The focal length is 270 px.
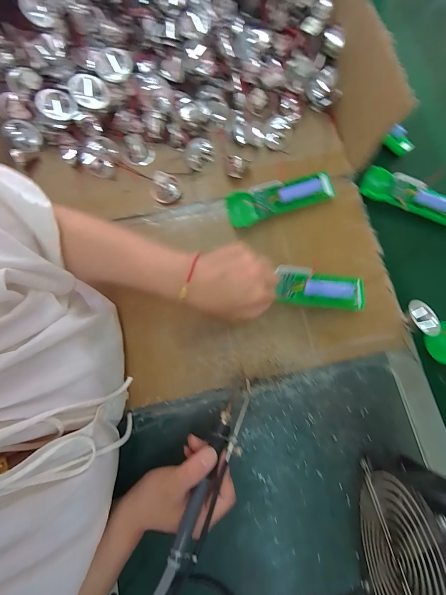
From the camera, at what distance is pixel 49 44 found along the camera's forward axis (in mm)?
324

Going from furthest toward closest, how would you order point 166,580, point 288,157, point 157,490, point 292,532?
point 288,157
point 292,532
point 157,490
point 166,580

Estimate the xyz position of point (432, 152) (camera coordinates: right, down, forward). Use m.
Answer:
(0.517, -0.358, 0.641)

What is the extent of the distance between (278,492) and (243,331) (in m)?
0.199

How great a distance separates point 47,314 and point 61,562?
19.3 cm

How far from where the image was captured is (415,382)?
34.5 centimetres

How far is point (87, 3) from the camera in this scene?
33.8 centimetres

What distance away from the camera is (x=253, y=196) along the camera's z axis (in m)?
0.377

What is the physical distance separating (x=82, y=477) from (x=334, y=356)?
1.010ft

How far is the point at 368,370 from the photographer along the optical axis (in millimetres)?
355

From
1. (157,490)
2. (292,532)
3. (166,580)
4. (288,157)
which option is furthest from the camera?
(288,157)

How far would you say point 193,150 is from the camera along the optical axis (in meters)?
0.396

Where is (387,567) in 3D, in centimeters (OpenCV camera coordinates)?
(15.7, 25.6, 25.6)

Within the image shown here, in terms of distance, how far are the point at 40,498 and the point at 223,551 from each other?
22.3cm

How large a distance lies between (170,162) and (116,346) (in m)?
0.268

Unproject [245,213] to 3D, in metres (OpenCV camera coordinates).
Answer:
(0.032, -0.122, 0.380)

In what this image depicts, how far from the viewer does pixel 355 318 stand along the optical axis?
36.4cm

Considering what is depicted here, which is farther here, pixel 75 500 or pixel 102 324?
pixel 102 324

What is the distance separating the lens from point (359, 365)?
35.6 centimetres

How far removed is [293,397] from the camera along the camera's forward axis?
0.354 m

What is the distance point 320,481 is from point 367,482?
0.053 meters

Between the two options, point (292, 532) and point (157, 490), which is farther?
point (292, 532)
